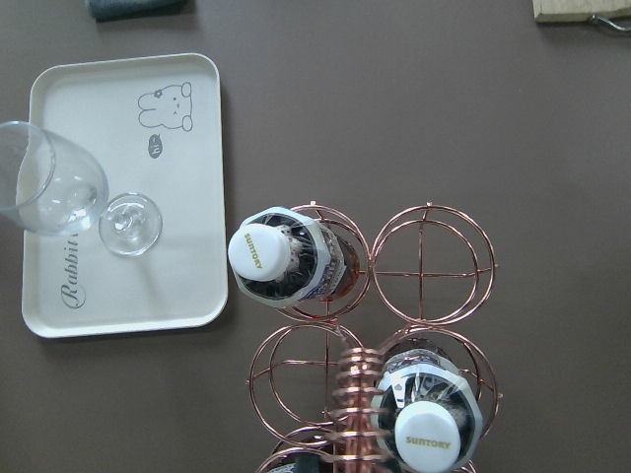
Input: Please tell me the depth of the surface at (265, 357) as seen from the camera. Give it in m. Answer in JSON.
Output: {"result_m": 0.483}
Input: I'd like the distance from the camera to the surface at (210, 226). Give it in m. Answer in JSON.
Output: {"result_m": 0.507}
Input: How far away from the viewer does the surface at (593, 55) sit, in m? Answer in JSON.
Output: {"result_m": 0.525}
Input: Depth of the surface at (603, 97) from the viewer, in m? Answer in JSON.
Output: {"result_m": 0.517}
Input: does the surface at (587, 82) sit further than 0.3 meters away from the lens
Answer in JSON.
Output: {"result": true}
